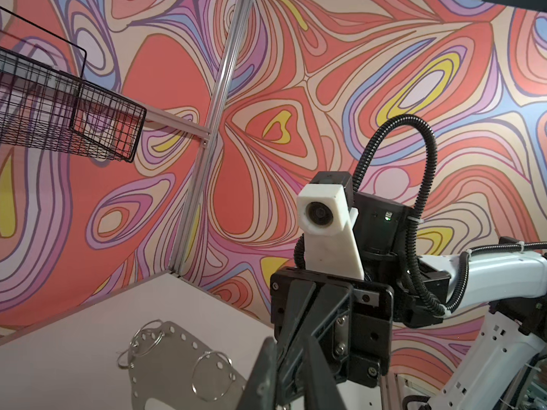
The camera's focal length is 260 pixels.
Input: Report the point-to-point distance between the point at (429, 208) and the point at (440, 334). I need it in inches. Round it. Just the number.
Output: 13
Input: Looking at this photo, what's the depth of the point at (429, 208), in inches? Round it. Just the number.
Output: 26
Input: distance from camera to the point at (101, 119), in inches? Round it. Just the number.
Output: 22
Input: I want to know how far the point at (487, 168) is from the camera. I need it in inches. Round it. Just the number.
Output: 24
